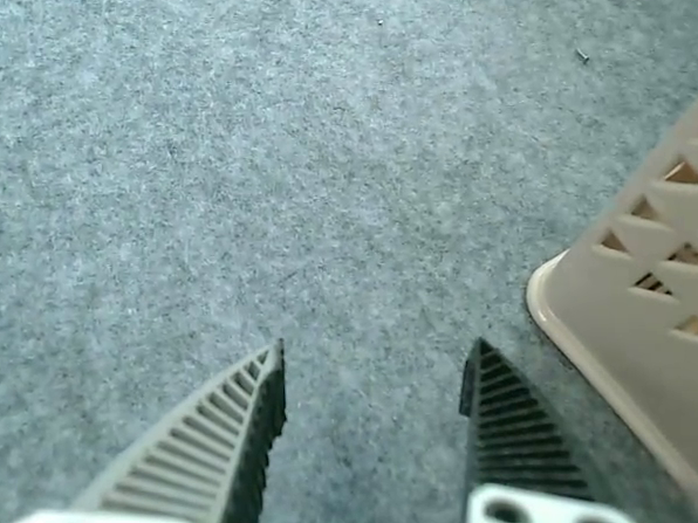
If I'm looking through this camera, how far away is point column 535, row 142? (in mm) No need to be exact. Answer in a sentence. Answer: Point column 535, row 142 sits about 240 mm away.
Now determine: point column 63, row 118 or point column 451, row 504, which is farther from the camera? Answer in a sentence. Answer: It's point column 63, row 118.
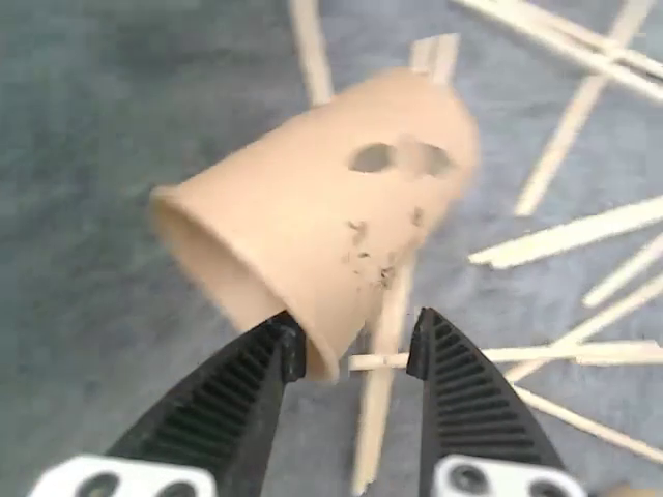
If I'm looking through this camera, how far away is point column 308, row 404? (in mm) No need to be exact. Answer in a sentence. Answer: Point column 308, row 404 sits about 189 mm away.
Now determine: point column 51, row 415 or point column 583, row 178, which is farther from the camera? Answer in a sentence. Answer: It's point column 583, row 178.
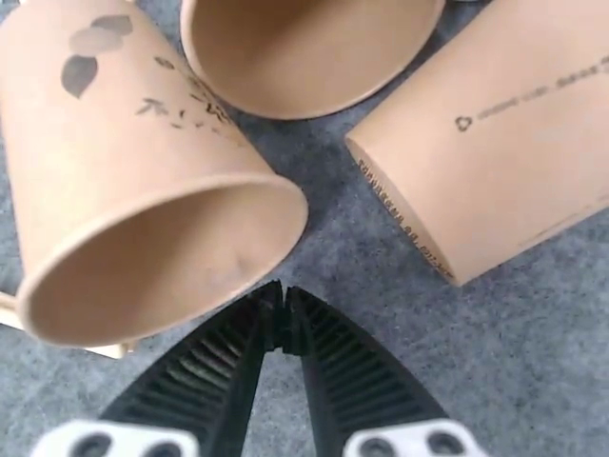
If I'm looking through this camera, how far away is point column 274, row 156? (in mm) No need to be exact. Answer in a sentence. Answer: Point column 274, row 156 sits about 160 mm away.
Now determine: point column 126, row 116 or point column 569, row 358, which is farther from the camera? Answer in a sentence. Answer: It's point column 569, row 358.
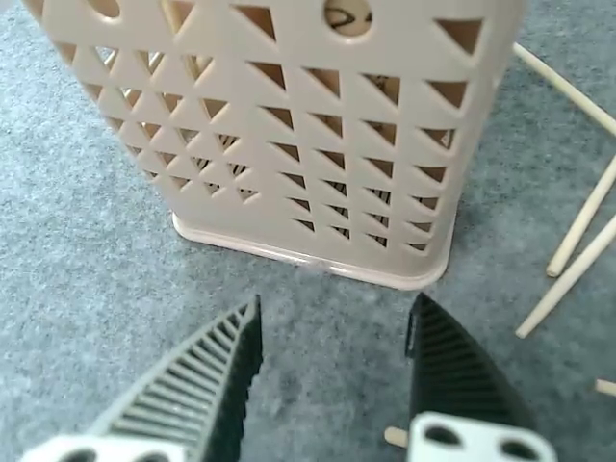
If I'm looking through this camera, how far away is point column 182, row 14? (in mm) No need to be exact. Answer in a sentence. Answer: Point column 182, row 14 sits about 115 mm away.
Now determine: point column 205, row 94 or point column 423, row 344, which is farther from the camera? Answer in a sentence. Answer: It's point column 205, row 94.
